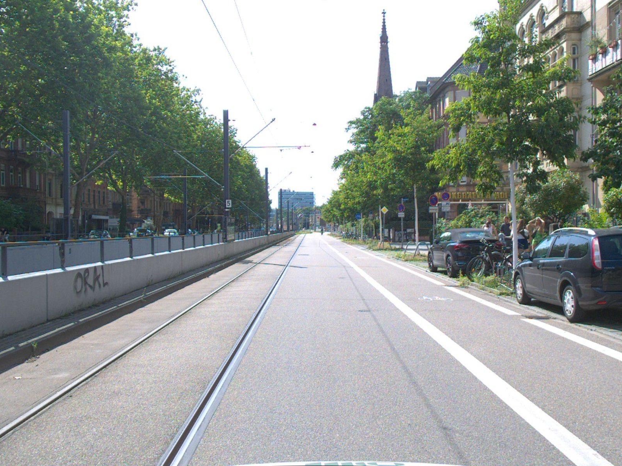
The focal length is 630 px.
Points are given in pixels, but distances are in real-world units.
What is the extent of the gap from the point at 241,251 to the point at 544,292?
25.7 meters

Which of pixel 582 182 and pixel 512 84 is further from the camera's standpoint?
pixel 582 182

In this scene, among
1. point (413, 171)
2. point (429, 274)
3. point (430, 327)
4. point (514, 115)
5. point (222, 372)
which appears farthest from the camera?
point (413, 171)

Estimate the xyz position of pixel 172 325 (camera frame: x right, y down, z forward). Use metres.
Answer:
(-2.27, 1.44, 10.36)

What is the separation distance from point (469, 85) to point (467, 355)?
9961mm

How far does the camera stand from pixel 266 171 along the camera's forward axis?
6142cm

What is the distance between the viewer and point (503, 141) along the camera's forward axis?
16452 mm

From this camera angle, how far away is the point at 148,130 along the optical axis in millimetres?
54002

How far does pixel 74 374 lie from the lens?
6.80 m

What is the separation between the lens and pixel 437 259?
22.1 meters

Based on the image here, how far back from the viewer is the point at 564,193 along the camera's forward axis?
24927 mm

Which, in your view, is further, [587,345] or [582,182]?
[582,182]

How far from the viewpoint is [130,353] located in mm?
8036

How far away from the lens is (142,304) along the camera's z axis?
12730mm

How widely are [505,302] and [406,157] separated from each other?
18.1m

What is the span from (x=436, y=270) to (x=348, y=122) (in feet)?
181

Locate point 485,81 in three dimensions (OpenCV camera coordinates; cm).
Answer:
(461, -384, 1653)

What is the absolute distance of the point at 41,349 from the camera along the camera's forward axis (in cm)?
792

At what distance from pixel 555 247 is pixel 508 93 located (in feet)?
18.3

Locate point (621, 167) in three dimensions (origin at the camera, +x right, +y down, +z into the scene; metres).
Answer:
(7.65, -1.54, 15.33)

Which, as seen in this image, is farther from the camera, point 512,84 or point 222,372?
point 512,84

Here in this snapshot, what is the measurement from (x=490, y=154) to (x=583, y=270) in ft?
20.8

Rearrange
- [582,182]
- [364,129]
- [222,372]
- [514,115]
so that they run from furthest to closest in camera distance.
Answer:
1. [364,129]
2. [582,182]
3. [514,115]
4. [222,372]
